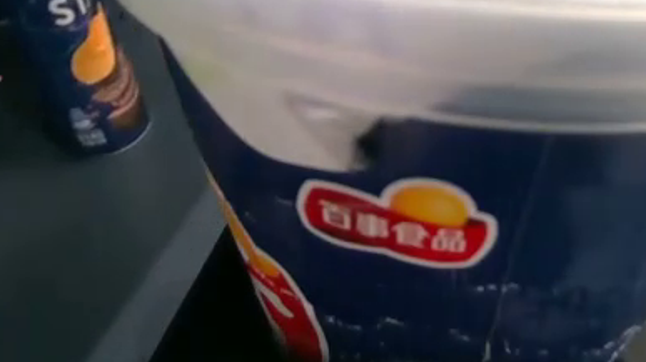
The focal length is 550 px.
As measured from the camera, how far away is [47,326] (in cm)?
31.9

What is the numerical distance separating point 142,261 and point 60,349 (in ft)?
0.21

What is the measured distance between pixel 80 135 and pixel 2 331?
132 millimetres

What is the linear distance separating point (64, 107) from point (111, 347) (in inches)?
6.12

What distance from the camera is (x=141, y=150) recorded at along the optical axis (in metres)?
0.41

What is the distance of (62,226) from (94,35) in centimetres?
12.3

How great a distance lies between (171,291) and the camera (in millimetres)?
334

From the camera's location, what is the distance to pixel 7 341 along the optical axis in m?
0.31

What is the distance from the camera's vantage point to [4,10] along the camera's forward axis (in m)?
0.30

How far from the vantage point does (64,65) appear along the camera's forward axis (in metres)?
0.34

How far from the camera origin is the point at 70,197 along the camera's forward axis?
0.38 meters

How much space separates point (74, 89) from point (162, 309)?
14.7 cm

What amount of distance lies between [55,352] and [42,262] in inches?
2.51

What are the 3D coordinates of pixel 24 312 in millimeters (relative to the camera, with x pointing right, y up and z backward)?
(-166, -73, -325)

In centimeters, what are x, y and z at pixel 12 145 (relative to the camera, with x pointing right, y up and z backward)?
(-22.1, 2.6, -41.2)

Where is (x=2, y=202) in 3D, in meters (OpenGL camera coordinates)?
(-0.209, -0.014, -0.379)

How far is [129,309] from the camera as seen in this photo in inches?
12.82

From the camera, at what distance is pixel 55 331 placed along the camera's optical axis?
0.32m
